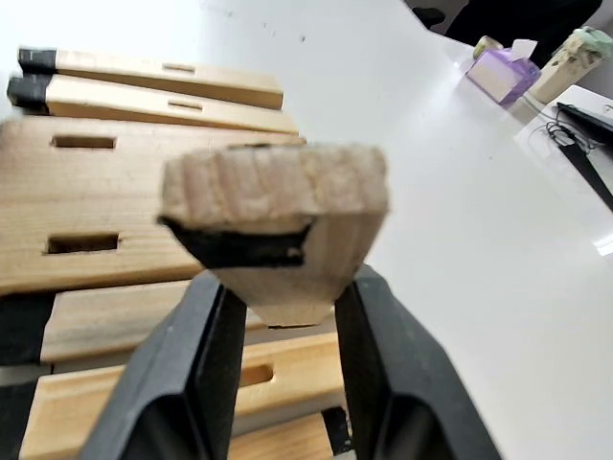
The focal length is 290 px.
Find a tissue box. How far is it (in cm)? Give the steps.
Location: (505, 79)
Edges: (481, 54), (525, 91)
Size in the image = sqrt((525 - 481)^2 + (91 - 54)^2) = 57 px
Real size: about 11.6 cm
Depth = focal length * real size / size in the image = 290 * 11.6 / 57 = 59.0 cm
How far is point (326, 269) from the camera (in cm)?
6.2
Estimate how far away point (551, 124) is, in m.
0.604
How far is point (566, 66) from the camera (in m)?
0.595
